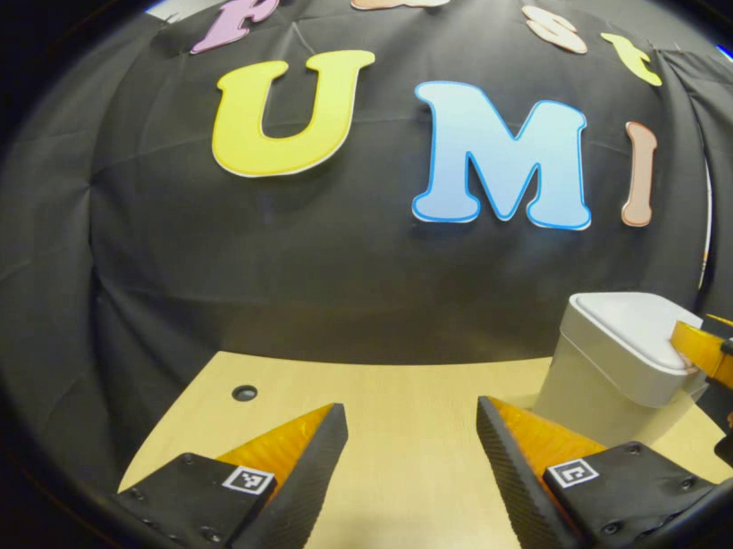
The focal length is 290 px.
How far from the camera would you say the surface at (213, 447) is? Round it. about 37 centimeters
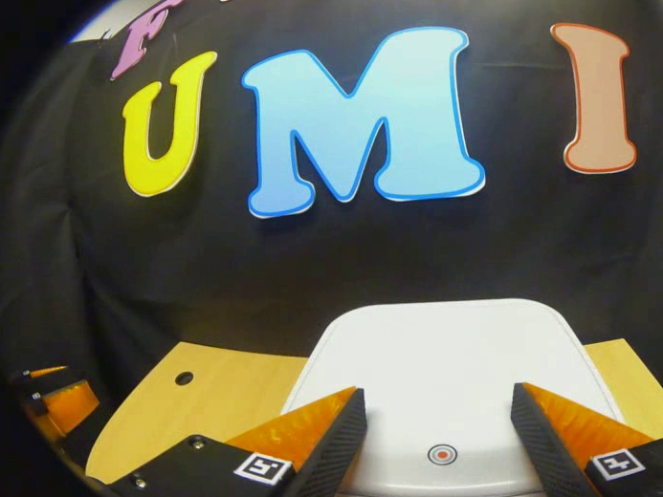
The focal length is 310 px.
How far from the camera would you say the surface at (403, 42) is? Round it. about 33 centimeters
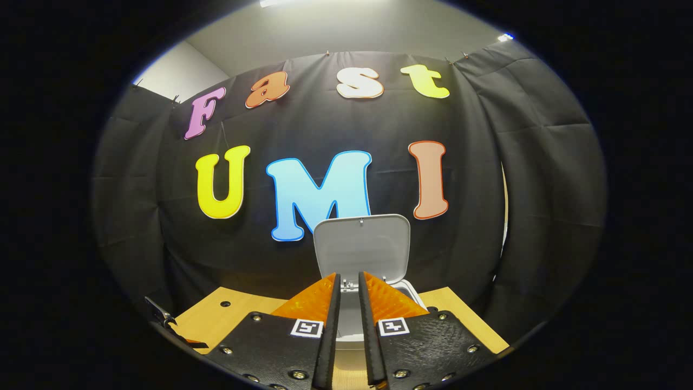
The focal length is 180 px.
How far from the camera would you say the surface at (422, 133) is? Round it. about 53 centimeters
